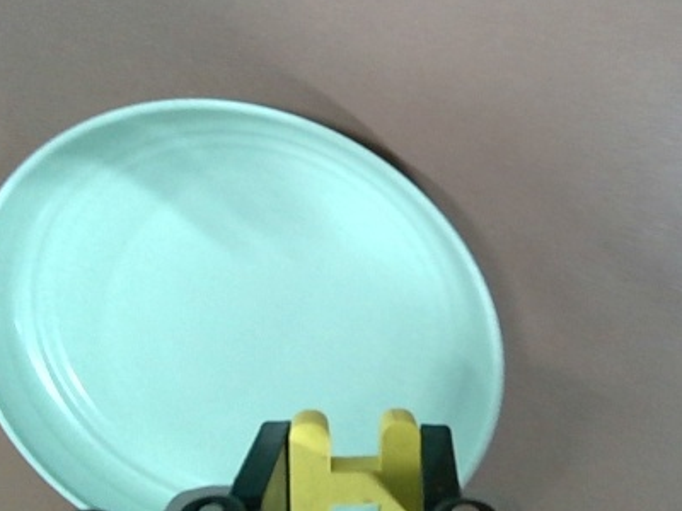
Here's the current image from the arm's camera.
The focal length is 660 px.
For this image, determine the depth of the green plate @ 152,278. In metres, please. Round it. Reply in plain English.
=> The distance from the camera to the green plate @ 152,278 is 0.26 metres.
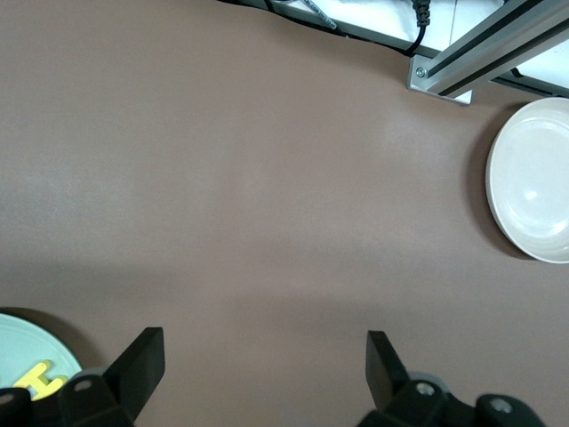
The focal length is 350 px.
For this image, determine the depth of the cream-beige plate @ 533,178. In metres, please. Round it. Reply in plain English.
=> The distance from the camera to the cream-beige plate @ 533,178 is 0.42 metres.
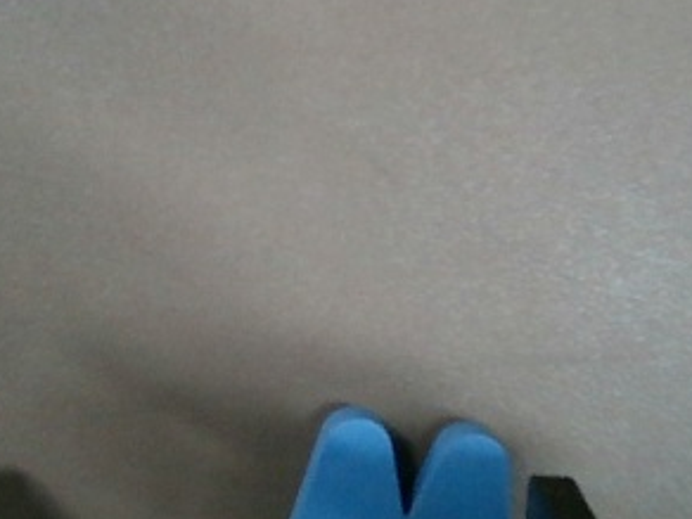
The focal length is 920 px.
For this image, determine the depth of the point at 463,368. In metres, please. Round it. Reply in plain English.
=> The distance from the camera to the point at 463,368 is 0.16 metres.
